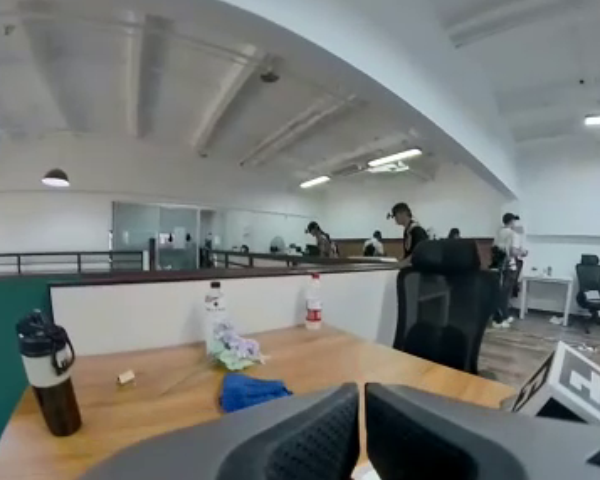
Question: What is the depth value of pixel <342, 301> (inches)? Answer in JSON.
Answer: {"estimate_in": 45.0}

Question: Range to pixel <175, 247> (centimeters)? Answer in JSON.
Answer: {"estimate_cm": 554.8}

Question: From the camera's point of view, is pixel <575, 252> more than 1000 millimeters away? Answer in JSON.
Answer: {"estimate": true}

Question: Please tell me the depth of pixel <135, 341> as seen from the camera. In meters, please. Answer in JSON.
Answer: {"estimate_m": 0.707}

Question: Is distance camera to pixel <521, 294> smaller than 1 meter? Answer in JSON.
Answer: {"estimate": false}

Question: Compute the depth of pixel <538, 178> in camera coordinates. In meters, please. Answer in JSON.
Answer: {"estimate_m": 2.978}

